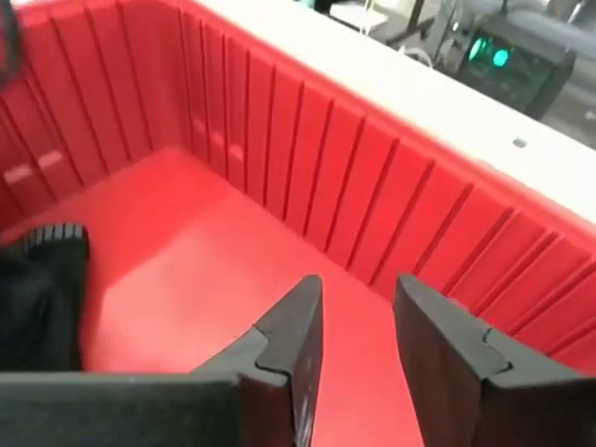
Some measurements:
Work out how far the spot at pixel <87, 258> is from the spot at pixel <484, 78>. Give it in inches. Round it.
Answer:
95 inches
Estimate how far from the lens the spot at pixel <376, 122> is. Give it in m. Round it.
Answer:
0.31 metres
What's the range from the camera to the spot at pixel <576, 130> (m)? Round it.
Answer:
2.40 metres
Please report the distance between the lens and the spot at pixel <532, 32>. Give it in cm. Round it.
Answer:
211 centimetres
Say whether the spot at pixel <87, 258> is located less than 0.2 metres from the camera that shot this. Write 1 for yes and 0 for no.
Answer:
0
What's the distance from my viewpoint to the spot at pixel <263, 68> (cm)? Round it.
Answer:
36 centimetres
